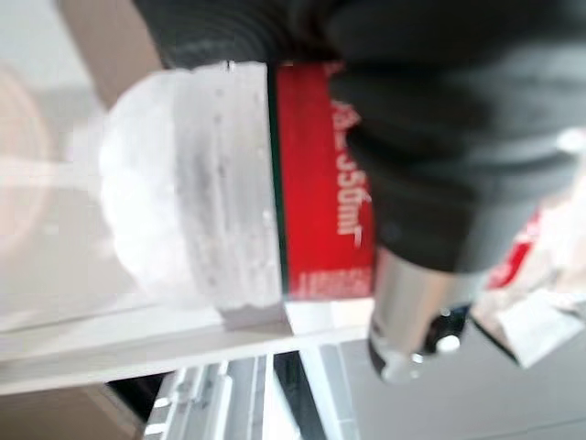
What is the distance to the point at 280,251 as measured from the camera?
0.238ft

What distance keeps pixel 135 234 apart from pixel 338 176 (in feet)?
0.177

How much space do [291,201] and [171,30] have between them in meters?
0.048

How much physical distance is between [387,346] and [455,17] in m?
0.076

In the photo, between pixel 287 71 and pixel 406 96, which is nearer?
pixel 406 96

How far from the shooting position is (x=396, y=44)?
1.70 inches

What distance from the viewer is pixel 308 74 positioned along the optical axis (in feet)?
0.220

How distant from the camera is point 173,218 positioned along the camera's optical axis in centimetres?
7.2

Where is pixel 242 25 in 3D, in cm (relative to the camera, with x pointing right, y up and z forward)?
(-1.2, 4.6, 6.3)

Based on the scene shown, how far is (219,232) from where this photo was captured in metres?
0.071

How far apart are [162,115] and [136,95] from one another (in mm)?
12

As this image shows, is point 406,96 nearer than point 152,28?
Yes

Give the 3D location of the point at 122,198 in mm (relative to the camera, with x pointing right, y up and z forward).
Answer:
(-45, 10, 73)

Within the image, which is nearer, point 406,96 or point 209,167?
point 406,96

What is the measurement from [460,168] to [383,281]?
0.033m

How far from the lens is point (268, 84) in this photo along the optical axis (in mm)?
66

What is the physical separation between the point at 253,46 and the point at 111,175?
0.047 m

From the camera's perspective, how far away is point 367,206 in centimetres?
6.8

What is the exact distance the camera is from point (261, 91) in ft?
0.212

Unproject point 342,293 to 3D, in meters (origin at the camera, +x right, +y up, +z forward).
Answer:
(0.012, -0.016, 0.080)

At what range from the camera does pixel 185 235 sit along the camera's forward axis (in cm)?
7.2
